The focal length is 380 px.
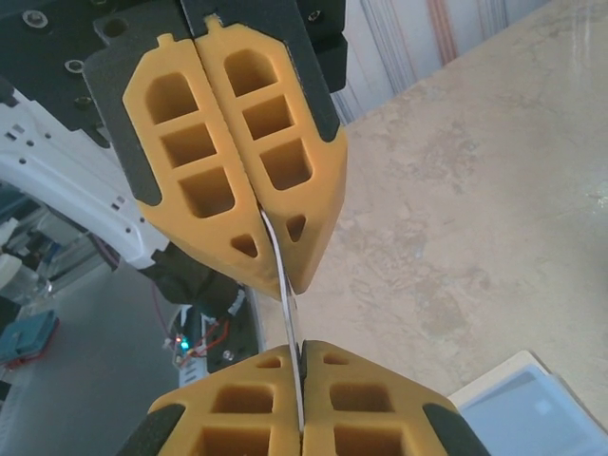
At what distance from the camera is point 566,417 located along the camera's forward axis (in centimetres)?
27.6

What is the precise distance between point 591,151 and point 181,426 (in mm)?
502

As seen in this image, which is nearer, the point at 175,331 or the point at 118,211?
the point at 118,211

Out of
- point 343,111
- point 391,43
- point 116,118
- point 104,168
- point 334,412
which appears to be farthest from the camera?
point 343,111

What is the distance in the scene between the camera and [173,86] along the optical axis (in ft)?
0.290

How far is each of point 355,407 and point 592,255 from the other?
0.373 m

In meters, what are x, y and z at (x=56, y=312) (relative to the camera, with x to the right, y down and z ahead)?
(-0.503, 0.177, 0.760)

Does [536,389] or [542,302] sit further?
[542,302]

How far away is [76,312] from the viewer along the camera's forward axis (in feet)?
2.378

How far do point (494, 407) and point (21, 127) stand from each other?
47.7 cm

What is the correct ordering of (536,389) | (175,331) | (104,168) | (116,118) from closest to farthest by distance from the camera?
(116,118), (536,389), (104,168), (175,331)

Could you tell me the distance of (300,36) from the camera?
0.088m

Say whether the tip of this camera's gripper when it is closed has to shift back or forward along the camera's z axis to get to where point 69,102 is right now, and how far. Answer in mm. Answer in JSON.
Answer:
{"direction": "forward", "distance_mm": 20}

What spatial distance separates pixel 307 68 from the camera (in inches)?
3.47

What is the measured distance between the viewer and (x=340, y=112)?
0.739 m

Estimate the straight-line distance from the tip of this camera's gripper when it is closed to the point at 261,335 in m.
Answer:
0.393

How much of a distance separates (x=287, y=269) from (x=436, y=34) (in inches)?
29.25

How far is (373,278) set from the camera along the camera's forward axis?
1.451 feet

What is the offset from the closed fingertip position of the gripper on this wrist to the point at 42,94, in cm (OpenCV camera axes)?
(-7.6, -7.2, 1.4)

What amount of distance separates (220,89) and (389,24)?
67.8 cm

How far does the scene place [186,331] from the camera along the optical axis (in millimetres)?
534

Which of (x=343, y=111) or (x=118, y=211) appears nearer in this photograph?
(x=118, y=211)

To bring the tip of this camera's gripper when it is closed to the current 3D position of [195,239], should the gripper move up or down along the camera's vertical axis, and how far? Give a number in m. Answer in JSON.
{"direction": "up", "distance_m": 0.031}

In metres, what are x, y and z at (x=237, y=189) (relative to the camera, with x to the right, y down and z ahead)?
(-0.015, -0.008, 0.086)

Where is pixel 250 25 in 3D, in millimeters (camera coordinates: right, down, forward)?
(-12, -47, 88)

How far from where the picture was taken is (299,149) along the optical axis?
91mm

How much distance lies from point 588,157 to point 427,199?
175mm
